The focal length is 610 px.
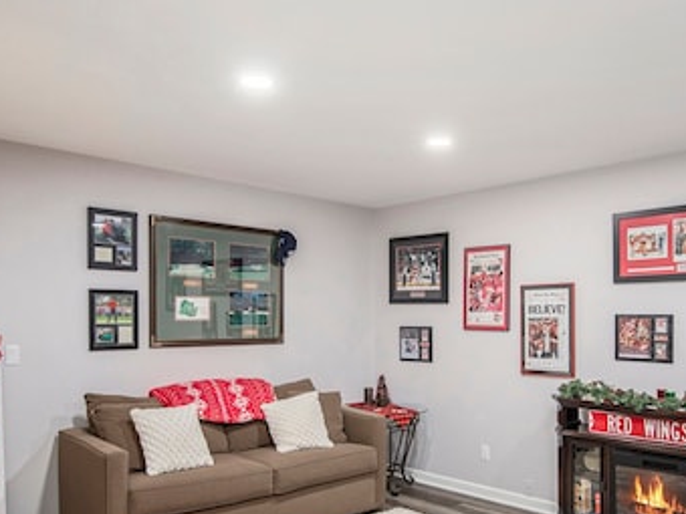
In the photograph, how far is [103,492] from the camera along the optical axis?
130 inches

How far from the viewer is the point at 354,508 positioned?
13.8ft

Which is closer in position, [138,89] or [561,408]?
[138,89]

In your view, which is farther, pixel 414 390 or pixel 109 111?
pixel 414 390

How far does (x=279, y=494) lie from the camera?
384 centimetres

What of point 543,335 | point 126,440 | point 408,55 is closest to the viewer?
point 408,55

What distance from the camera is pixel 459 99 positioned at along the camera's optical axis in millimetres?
3067

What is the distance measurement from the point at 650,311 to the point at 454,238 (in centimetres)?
181

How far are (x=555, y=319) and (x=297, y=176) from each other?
7.31ft

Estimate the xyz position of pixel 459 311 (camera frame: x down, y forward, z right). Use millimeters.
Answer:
(472, 5109, 1005)

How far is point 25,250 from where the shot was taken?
4043 millimetres

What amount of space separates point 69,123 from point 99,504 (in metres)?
2.11

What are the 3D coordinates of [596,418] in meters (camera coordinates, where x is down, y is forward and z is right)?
(1.03, 3.65, 1.62)

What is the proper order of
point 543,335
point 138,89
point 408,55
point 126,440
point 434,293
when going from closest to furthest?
1. point 408,55
2. point 138,89
3. point 126,440
4. point 543,335
5. point 434,293

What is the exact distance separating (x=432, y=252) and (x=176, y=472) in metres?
2.82

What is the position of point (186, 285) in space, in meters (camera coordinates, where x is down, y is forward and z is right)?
(0.23, 4.66, -1.14)

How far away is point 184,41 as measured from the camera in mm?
2589

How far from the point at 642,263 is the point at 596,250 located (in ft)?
1.18

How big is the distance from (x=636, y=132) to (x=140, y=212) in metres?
3.32

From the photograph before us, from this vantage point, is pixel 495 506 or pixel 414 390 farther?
pixel 414 390

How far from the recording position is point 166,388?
433 cm

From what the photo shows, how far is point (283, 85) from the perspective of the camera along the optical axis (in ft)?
9.79

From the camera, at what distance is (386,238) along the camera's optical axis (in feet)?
19.2
